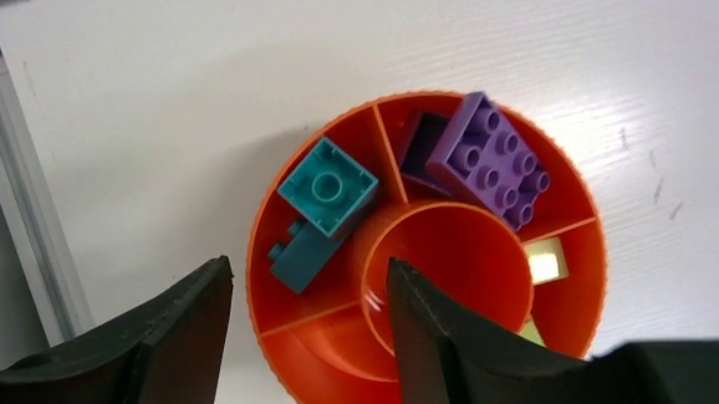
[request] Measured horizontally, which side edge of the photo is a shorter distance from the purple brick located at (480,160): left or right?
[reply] right
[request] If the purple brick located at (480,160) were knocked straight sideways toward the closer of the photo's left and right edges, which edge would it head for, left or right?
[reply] right
